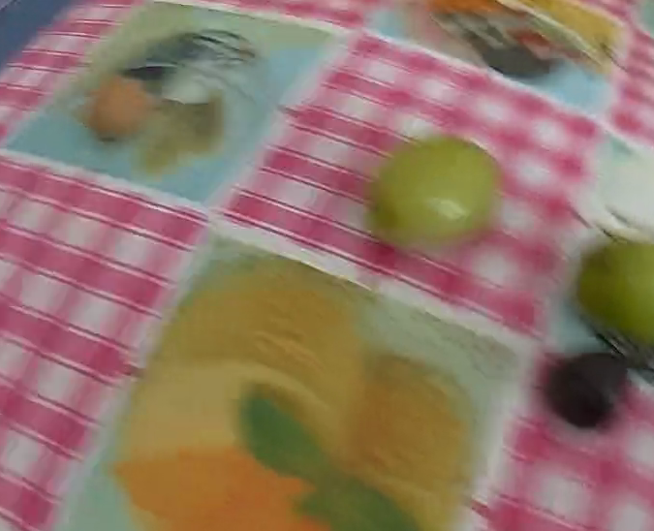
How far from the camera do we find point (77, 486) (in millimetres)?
164

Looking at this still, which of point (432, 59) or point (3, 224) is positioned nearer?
point (3, 224)

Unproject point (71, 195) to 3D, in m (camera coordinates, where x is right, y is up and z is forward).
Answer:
(-0.103, 0.034, 0.225)

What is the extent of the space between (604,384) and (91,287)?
175 millimetres

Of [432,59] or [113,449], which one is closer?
[113,449]

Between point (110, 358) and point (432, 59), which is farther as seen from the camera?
point (432, 59)

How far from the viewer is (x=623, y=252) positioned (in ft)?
0.584

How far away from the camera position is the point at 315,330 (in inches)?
7.59

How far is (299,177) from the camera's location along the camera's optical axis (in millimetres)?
229

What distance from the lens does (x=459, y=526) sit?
15.8 centimetres

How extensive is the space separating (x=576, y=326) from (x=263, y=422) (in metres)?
0.113

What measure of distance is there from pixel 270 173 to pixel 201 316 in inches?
2.53

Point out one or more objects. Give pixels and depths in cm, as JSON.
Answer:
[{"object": "chequered tablecloth", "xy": [318, 235], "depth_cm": 21.3}]

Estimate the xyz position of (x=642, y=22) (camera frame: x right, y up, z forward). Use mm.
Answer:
(183, 170, 323)

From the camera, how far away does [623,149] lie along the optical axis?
0.810 feet

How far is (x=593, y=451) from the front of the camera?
0.562 ft

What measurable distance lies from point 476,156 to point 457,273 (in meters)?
0.042

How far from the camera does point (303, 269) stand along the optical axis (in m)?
0.205
